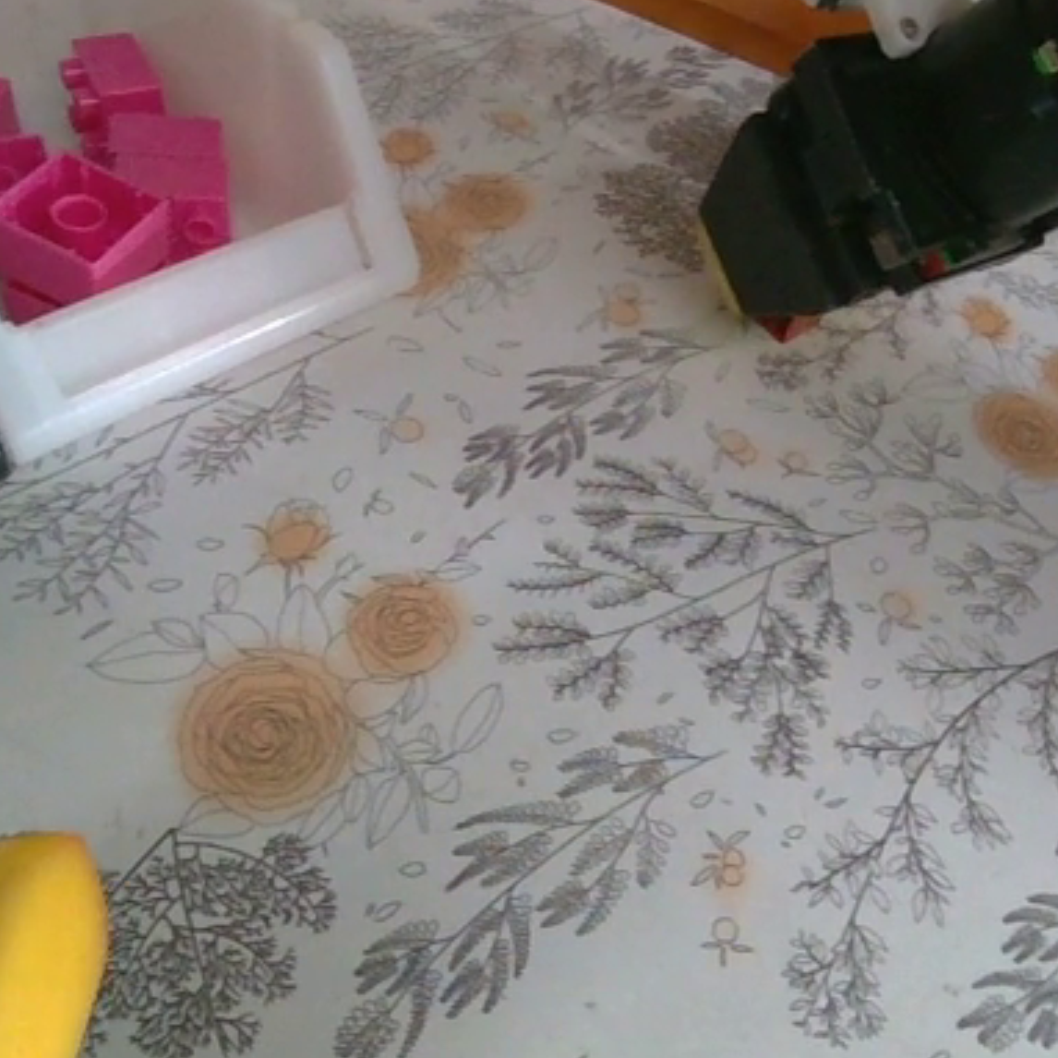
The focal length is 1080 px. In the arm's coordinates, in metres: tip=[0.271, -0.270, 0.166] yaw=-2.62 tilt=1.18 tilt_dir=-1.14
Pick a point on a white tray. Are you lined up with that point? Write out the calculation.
White tray: pixel (186, 275)
Spot straight below the gripper: below the picture
Error right in the picture ≈ -0.085 m
Error up in the picture ≈ 0.180 m
Picture right, in the arm's axes = (cos(yaw), sin(yaw)) = (cos(-2.62), sin(-2.62)) = (-0.867, -0.498)
Picture up, in the arm's axes = (-sin(yaw), cos(yaw)) = (0.498, -0.867)
Move = error right × picture right + error up × picture up = -0.085 × (-0.867, -0.498) + 0.180 × (0.498, -0.867) = (0.163, -0.114) m
New position = tip + move = (0.271, -0.270) + (0.163, -0.114) = (0.434, -0.384) m
Length of the move = √(0.163² + (-0.114)²) = 0.199 m
Lined up (within 0.02 m)? 0.199 ≥ 0.02, so no
